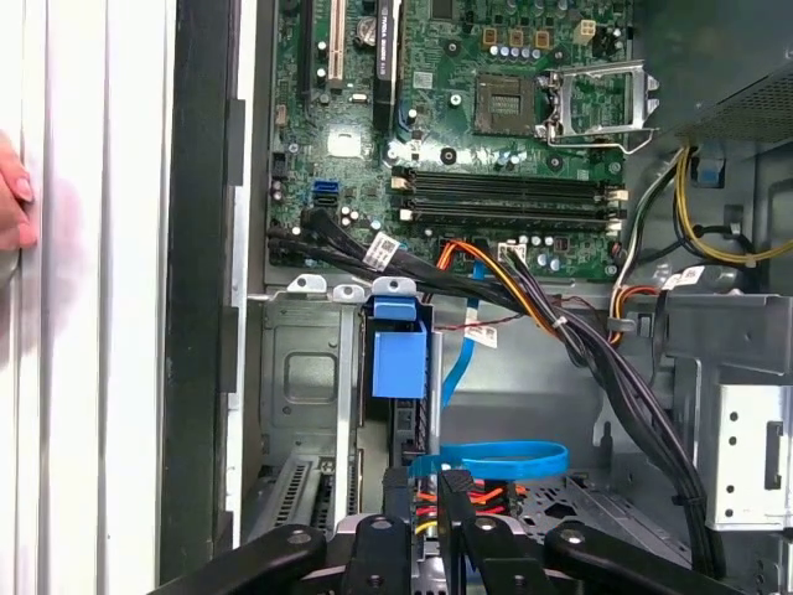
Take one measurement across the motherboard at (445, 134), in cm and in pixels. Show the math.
Real span ≈ 22.7 cm
Endpoints: (273, 129), (602, 140)
Span in the image = √((602 - 273)² + (140 - 129)²) = 329 px
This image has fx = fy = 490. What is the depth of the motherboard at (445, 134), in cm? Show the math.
Depth = focal length × real span / span in the image = 490 × 22.7 / 329 = 33.8 cm
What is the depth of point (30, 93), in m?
0.340
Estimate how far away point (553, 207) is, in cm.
33.6
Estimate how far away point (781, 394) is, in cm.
20.2
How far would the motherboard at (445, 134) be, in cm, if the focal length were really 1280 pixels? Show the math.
Depth = focal length × real span / span in the image = 1280 × 22.7 / 329 = 88.3 cm
